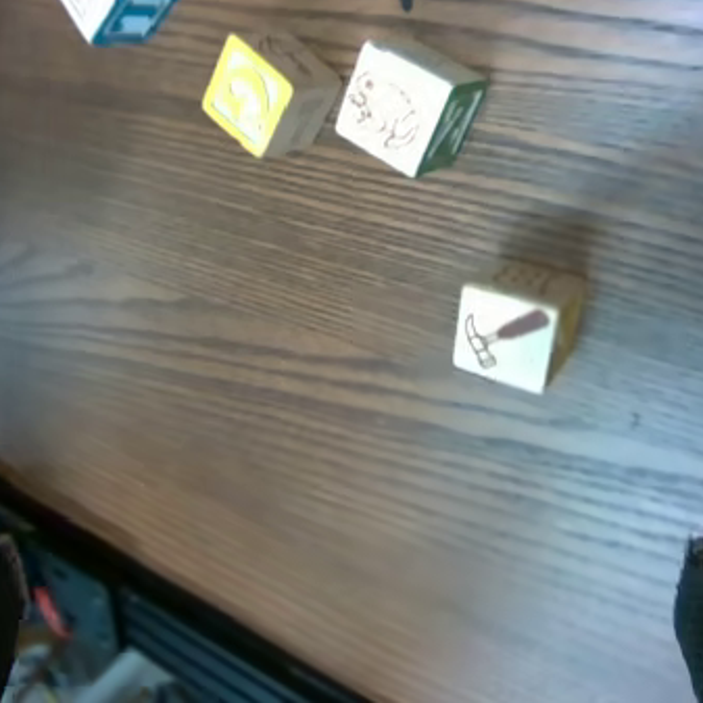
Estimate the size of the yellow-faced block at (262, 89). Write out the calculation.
True size ≈ 4.0 cm
Edges: (218, 65), (322, 122)
Size in pixels = √((322 − 218)² + (122 − 65)²) = 119 px
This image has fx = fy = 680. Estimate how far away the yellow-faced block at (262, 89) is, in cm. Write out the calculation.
Depth = focal length × true size ÷ size in pixels = 680 × 4.0 ÷ 119 = 22.9 cm
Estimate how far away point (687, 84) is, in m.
0.18
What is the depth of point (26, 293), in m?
0.40
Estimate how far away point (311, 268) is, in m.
0.27
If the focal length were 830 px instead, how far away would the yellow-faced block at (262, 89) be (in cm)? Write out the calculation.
Depth = focal length × true size ÷ size in pixels = 830 × 4.0 ÷ 119 = 27.9 cm
